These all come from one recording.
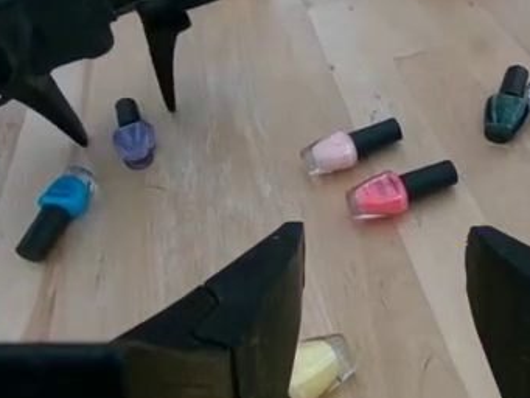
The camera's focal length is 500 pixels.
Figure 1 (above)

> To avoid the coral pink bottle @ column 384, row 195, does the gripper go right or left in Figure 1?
left
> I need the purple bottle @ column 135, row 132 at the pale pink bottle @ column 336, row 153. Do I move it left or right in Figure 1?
right
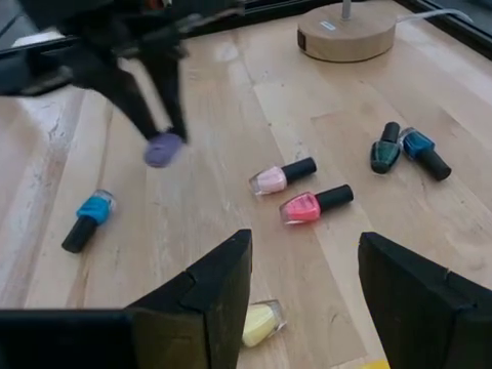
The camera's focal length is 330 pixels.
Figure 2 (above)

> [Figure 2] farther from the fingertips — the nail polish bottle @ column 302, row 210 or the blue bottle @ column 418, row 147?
the blue bottle
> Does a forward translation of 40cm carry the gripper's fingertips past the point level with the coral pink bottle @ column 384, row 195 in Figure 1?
yes
